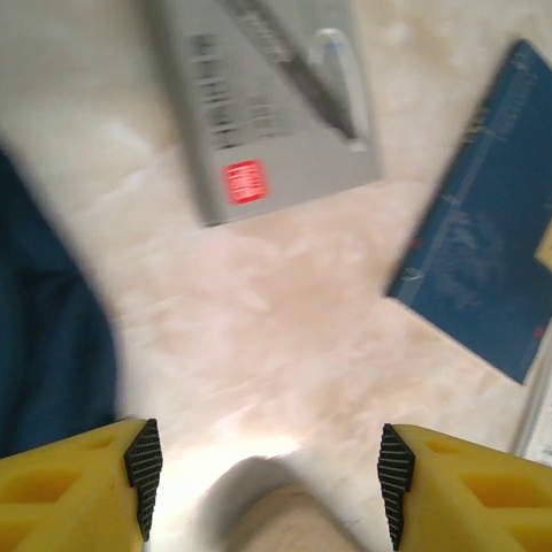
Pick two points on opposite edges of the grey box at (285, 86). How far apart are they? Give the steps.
True size ~ 8.7 cm
Endpoints: (174, 114), (362, 67)
Size in the image = sqrt((362 - 174)**2 + (114 - 67)**2) = 194 px
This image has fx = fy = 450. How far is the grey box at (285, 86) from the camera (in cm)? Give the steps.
Depth = focal length * true size / size in the image = 450 * 8.7 / 194 = 20.2 cm
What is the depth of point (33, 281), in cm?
18.0
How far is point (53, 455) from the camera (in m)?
0.07
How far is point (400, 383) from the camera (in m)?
0.27
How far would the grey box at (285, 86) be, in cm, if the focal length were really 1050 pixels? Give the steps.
Depth = focal length * true size / size in the image = 1050 * 8.7 / 194 = 47.1 cm
